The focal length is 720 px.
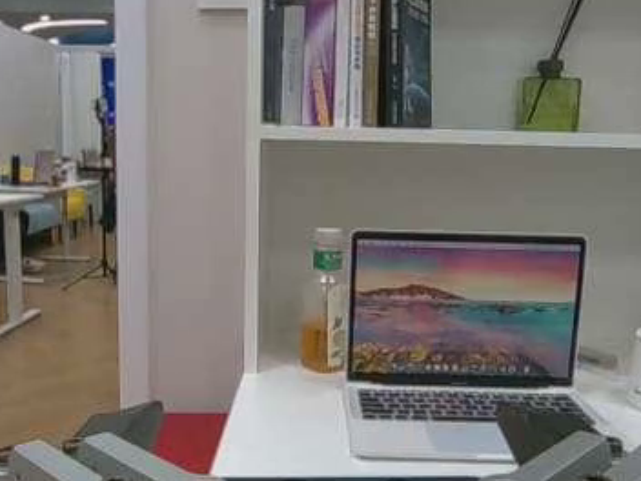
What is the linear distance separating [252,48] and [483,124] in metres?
0.365

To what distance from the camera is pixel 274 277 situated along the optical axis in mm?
1181

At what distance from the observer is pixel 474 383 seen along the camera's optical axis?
2.989 ft

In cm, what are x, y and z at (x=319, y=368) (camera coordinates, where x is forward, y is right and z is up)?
(97.8, -0.1, -17.6)

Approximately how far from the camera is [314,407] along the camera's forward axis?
0.850 meters

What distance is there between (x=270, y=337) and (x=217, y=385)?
15.6cm

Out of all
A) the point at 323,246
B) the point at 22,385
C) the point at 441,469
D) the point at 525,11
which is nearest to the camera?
the point at 441,469

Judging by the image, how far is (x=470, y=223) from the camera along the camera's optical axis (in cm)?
117.0

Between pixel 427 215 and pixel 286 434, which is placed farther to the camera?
pixel 427 215

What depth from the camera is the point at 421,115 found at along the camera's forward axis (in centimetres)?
107.8

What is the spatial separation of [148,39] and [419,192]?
19.64 inches

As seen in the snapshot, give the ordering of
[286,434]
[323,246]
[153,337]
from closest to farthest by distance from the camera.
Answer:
[286,434]
[323,246]
[153,337]

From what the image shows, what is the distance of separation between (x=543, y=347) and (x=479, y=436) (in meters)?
0.198

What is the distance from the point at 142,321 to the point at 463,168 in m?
0.585

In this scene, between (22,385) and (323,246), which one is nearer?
(323,246)

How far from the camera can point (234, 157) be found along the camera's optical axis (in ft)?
3.825

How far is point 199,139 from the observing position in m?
1.162

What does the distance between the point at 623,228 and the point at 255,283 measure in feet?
2.038

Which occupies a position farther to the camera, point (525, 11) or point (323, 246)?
point (525, 11)

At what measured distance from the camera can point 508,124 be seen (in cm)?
113.9

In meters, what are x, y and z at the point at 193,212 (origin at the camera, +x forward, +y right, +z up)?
(1.179, -0.209, 0.046)

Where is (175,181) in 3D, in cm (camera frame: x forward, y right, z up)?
(117.2, -23.7, 9.7)

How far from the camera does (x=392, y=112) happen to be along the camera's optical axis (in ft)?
3.164
